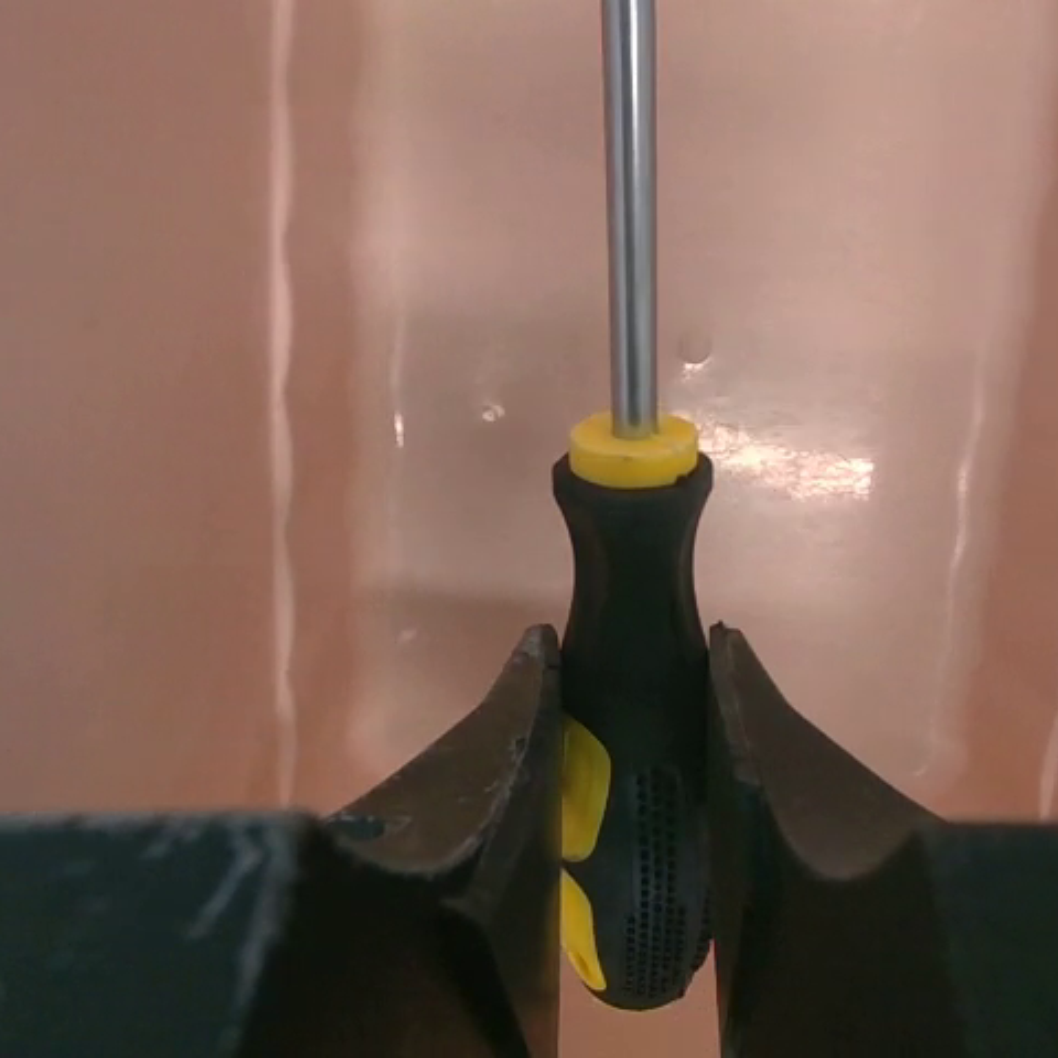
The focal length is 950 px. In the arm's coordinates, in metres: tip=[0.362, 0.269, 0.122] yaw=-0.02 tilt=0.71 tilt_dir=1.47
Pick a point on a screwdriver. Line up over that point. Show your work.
Screwdriver: at (633, 474)
Going straight down, the gripper lands at: (621, 538)
Error right in the image ≈ -0.003 m
Error up in the image ≈ 0.029 m
Image right, in the arm's axes = (cos(yaw), sin(yaw)) = (cos(-0.02), sin(-0.02)) = (1.000, -0.020)
Image up, in the arm's axes = (-sin(yaw), cos(yaw)) = (0.020, 1.000)
Move = error right × image right + error up × image up = -0.003 × (1.000, -0.020) + 0.029 × (0.020, 1.000) = (-0.002, 0.029) m
Target = tip + move = (0.362, 0.269) + (-0.002, 0.029) = (0.360, 0.298) m
Length of the move = √((-0.002)² + 0.029²) = 0.029 m
Already lined up (within 0.02 m)? 0.029 ≥ 0.02, so no
